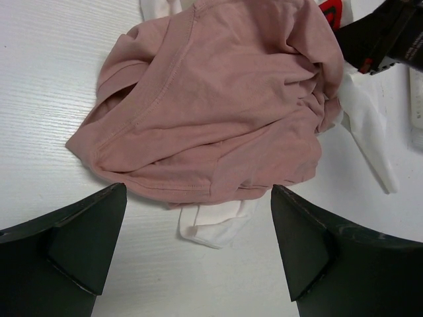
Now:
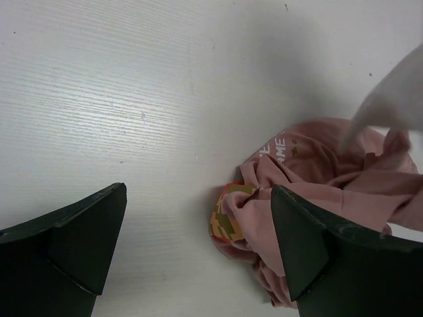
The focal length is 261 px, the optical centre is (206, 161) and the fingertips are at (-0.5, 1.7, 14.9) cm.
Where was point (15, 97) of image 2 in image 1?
[7, 107]
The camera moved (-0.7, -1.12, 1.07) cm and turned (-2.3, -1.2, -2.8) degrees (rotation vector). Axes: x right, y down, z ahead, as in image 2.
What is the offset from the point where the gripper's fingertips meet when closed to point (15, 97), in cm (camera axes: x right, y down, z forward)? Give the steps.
Same point in image 1: (7, 107)
Lens distortion: small
Corrected for the turn = (7, 107) rotated by (2.3, 1.2, 2.8) degrees = (17, 87)
Disparity in y = 87 − 97 = -10 px
Pixels from centre = 87 − 161 = -74 px
Depth = (focal length × move down − pixels from centre × move ahead) / disparity = (261 × (-1.12) − (-74) × 1.07) / (-10) = (-292.32 − (-79.18)) / (-10) = -213.14 / (-10) = 21.3 cm
Right of the camera ≈ -15.9 cm
Down from the camera ≈ -5.3 cm
Offset = (right, down, depth) − fingertips = (-15.9, -5.3, 21.3) − (-0.5, 1.7, 14.9) = (-15.4, -7.0, 6.4) cm
Between the fingers? no
